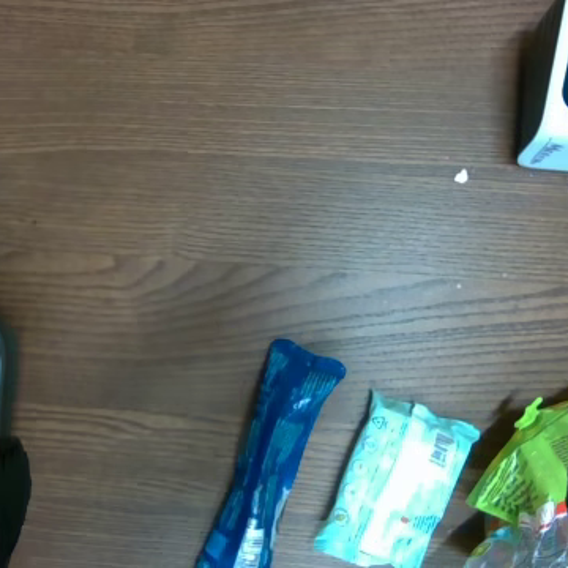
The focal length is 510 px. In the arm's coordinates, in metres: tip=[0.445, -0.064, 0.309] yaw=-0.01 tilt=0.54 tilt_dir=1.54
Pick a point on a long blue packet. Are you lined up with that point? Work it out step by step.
Long blue packet: pixel (305, 376)
Where the gripper would land: (284, 364)
Gap right in the picture ≈ 0.015 m
Gap up in the picture ≈ -0.008 m
Picture right, in the arm's axes = (cos(yaw), sin(yaw)) = (cos(-0.01), sin(-0.01)) = (1.000, -0.010)
Picture up, in the arm's axes = (-sin(yaw), cos(yaw)) = (0.010, 1.000)
Move = gap right × picture right + gap up × picture up = 0.015 × (1.000, -0.010) + (-0.008) × (0.010, 1.000) = (0.015, -0.008) m
Target = tip + move = (0.445, -0.064) + (0.015, -0.008) = (0.460, -0.072) m
Distance to move = √(0.015² + (-0.008)²) = 0.017 m
Lined up (within 0.02 m)? 0.017 < 0.02, so yes
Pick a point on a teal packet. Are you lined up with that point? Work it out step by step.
Teal packet: pixel (412, 447)
Where the gripper would land: (284, 364)
Gap right in the picture ≈ 0.094 m
Gap up in the picture ≈ -0.058 m
Picture right, in the arm's axes = (cos(yaw), sin(yaw)) = (cos(-0.01), sin(-0.01)) = (1.000, -0.010)
Picture up, in the arm's axes = (-sin(yaw), cos(yaw)) = (0.010, 1.000)
Move = gap right × picture right + gap up × picture up = 0.094 × (1.000, -0.010) + (-0.058) × (0.010, 1.000) = (0.093, -0.059) m
Target = tip + move = (0.445, -0.064) + (0.093, -0.059) = (0.538, -0.123) m
Distance to move = √(0.093² + (-0.059)²) = 0.110 m
Lined up (within 0.02 m)? 0.110 ≥ 0.02, so no
